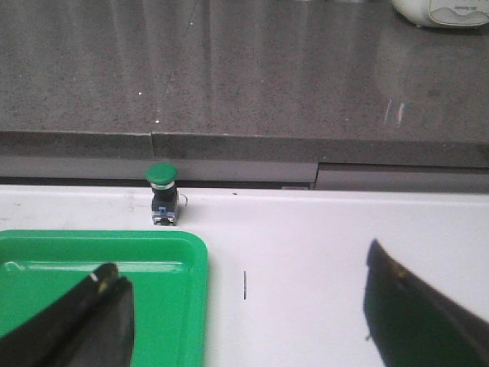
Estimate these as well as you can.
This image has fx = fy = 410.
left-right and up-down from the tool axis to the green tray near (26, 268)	24.6 cm left, 19.0 cm down.
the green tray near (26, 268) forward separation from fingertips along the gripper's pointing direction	30.3 cm.
